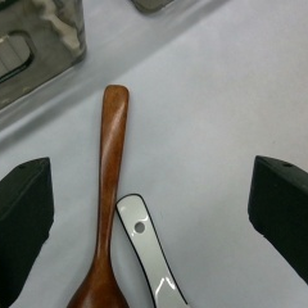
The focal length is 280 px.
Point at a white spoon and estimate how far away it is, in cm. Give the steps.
Pixel: (149, 246)
Edge pixels: (138, 259), (161, 249)
Size in the image = √((161 - 138)² + (259 - 249)²) = 25 px
True size ≈ 1.5 cm
Depth = focal length · true size / size in the image = 280 · 1.5 / 25 = 16.8 cm
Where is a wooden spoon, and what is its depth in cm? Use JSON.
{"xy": [109, 193], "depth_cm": 16.6}
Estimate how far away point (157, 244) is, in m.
0.167
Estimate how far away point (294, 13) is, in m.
0.199
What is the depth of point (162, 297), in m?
0.166
